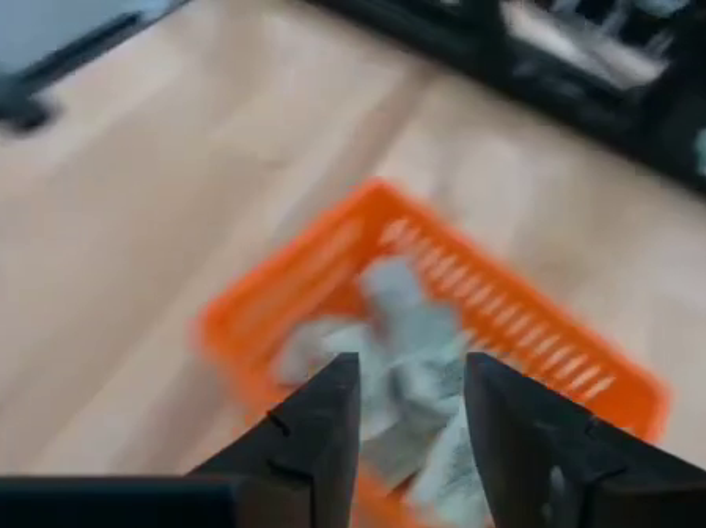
If the end effector travels 5 cm straight along where it's pointed, does it stop short of the orange basket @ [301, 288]? (Y/N)
Answer:
Y
how much to nudge the hand left or right for the orange basket
Use a full sentence.
Answer:
The horizontal offset in the image from the tool tip to the orange basket is 3.6 cm to the left.
